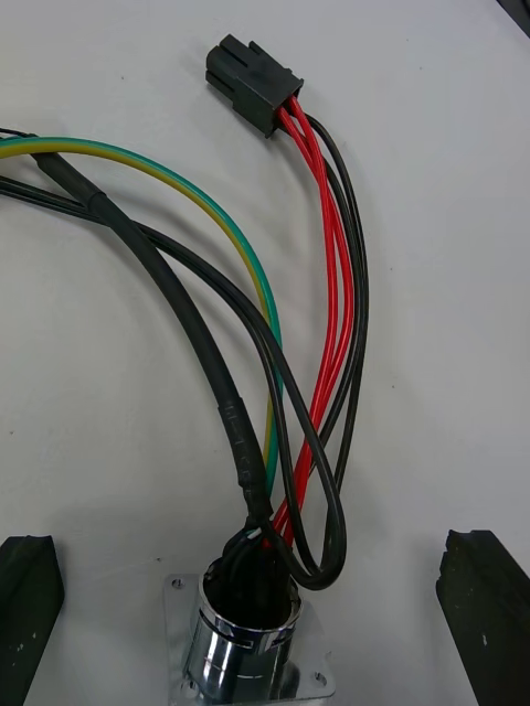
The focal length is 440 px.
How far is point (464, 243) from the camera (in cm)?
13.1
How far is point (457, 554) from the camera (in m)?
0.094
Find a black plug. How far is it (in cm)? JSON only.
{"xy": [253, 82], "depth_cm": 11.8}
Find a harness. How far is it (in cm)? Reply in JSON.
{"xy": [276, 331], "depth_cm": 11.1}
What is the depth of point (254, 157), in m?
0.124
